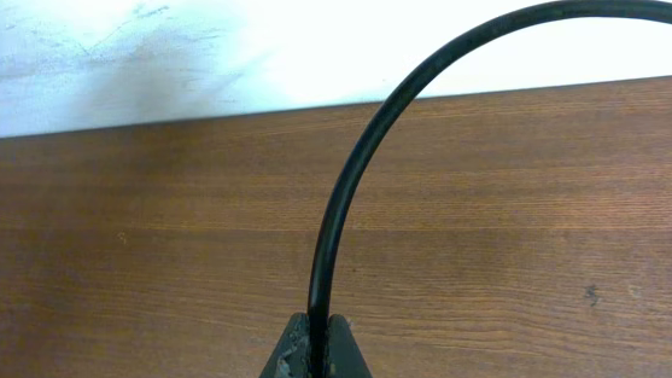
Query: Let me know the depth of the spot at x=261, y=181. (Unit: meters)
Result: 0.45 m
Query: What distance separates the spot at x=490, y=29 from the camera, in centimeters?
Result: 10 cm
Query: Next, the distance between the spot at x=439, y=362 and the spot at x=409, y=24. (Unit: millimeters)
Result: 293 mm
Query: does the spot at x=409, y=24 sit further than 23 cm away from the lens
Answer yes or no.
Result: Yes
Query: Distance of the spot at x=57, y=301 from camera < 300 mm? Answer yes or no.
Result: No
